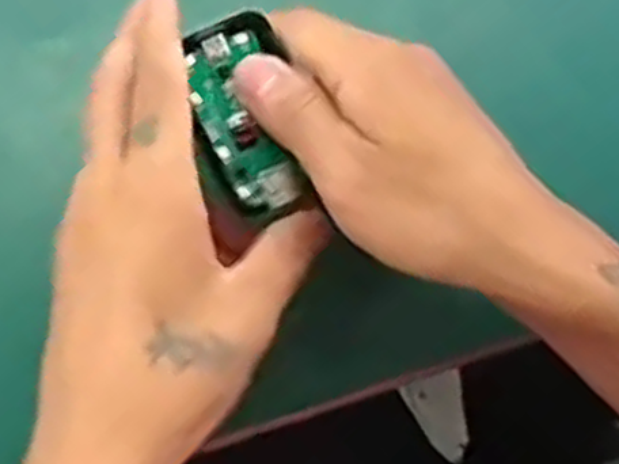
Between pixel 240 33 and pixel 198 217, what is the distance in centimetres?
7.9

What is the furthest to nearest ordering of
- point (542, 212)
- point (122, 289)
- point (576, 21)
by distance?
1. point (576, 21)
2. point (542, 212)
3. point (122, 289)

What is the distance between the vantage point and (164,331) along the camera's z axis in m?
0.299

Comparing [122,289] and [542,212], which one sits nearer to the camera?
[122,289]

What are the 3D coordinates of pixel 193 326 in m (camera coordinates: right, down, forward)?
(-0.036, 0.029, 0.302)

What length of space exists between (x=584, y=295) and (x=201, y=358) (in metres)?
0.126

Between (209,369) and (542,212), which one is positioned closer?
(209,369)

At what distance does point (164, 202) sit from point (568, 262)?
13.2cm

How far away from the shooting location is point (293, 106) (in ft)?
1.111

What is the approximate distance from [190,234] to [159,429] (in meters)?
0.061

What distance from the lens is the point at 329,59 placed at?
0.342 meters

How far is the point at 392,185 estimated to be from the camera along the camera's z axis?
317 millimetres

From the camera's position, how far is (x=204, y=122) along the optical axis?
0.350 m

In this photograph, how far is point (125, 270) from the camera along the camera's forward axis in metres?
0.300

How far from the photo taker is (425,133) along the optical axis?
1.051ft

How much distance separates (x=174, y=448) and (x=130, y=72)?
0.407 ft

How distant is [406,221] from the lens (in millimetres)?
319

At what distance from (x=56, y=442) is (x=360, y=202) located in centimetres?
12.1

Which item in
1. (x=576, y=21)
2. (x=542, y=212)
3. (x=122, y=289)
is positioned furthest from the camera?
(x=576, y=21)

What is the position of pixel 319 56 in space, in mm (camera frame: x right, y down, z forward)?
(3, -62, 343)

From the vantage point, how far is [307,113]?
33.7cm

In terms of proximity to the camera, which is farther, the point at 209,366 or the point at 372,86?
the point at 372,86

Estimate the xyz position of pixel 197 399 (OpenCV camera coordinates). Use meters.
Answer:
(-0.034, 0.050, 0.295)
